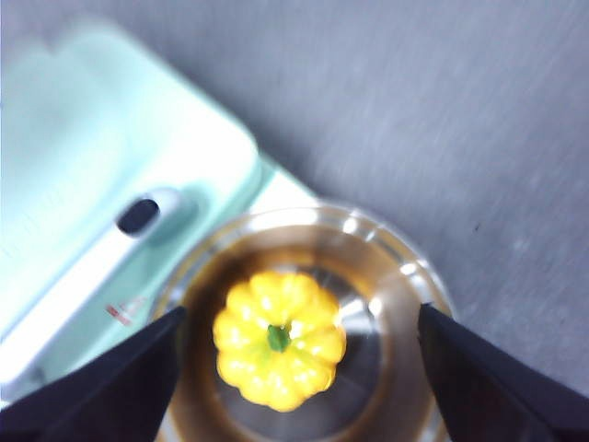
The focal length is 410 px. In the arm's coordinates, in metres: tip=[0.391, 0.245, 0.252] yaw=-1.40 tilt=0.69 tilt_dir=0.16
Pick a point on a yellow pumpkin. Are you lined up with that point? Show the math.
Yellow pumpkin: at (278, 340)
Where the gripper would land if lowered straight down: (299, 337)
Error right in the image ≈ -0.012 m
Error up in the image ≈ -0.002 m
Image right, in the arm's axes = (cos(yaw), sin(yaw)) = (cos(-1.40), sin(-1.40)) = (0.170, -0.985)
Image up, in the arm's axes = (-sin(yaw), cos(yaw)) = (0.985, 0.170)
Move = error right × image right + error up × image up = -0.012 × (0.170, -0.985) + (-0.002) × (0.985, 0.170) = (-0.004, 0.011) m
Target = tip + move = (0.391, 0.245) + (-0.004, 0.011) = (0.387, 0.256) m
Length of the move = √((-0.004)² + 0.011²) = 0.012 m
Lined up (within 0.02 m)? 0.012 < 0.02, so yes
